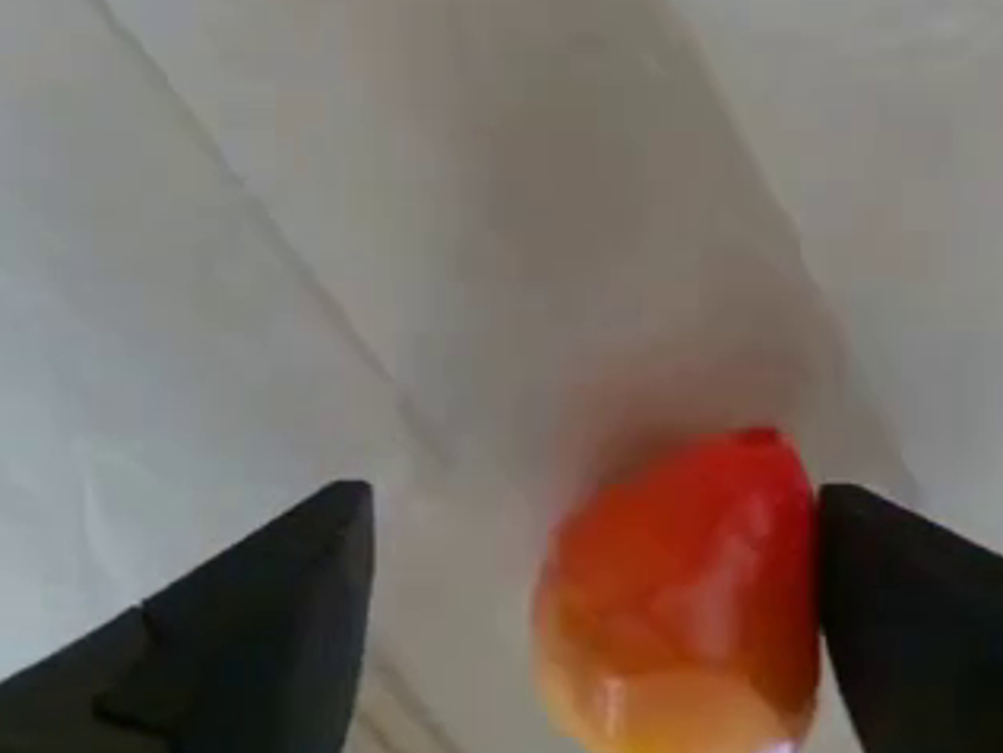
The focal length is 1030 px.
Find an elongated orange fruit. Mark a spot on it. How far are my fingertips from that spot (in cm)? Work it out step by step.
Where the fingertips would meet: at (599, 525), depth ≈ 10.9 cm
Elongated orange fruit: at (675, 628), depth ≈ 9.6 cm
Ahead = object depth - fingertip depth = 9.6 - 10.9 = -1.3 cm
Right of the fingertips ≈ 0.6 cm
Down from the fingertips ≈ 0.8 cm
Total distance = √(ahead² + right² + down²) = √((-1.3)² + 0.6² + 0.8²) = 1.6 cm
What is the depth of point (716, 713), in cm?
9.7
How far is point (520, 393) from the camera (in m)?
0.11
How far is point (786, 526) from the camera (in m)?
0.10
